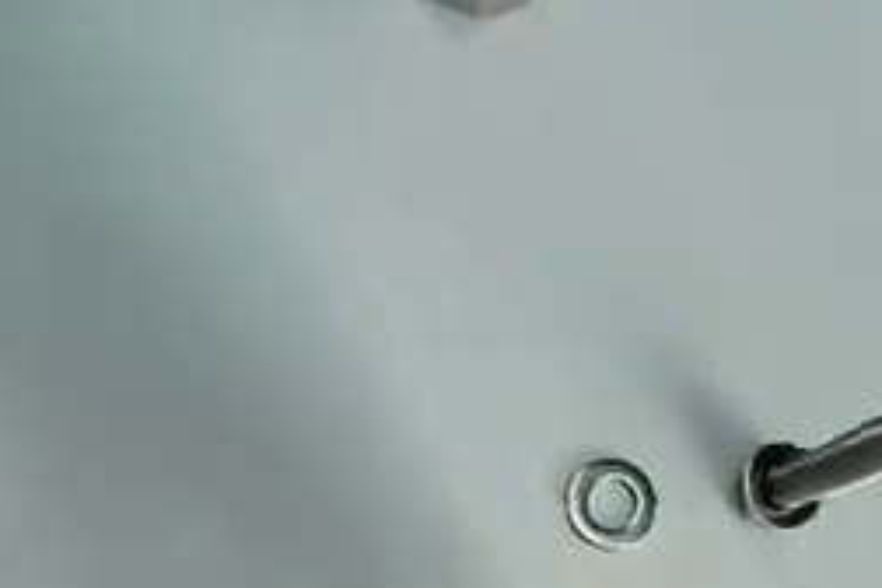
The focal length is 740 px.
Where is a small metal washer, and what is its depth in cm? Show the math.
Position in the image: (600, 477)
Edges: (565, 504), (656, 504)
Apparent span = 656 - 565 = 91 px
True span ≈ 2.0 cm
Distance = focal length * true span / apparent span = 740 * 2.0 / 91 = 16.3 cm
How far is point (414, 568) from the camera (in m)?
0.153
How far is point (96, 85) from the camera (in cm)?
18.6
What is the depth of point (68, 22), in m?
0.194
